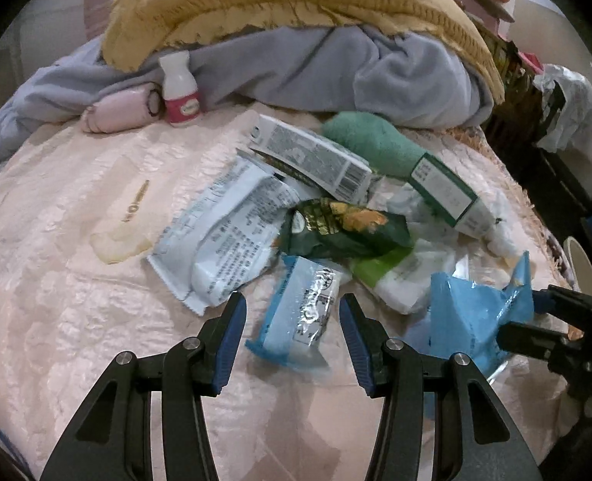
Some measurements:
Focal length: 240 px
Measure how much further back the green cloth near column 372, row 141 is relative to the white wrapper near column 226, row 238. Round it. 6 cm
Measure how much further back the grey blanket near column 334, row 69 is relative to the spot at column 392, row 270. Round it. 9 cm
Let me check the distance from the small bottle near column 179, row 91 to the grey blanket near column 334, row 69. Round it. 20 cm
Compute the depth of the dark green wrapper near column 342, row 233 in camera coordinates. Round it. 15 cm
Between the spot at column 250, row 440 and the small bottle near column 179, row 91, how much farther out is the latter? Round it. 15 cm
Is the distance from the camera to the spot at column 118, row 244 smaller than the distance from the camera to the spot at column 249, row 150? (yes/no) yes
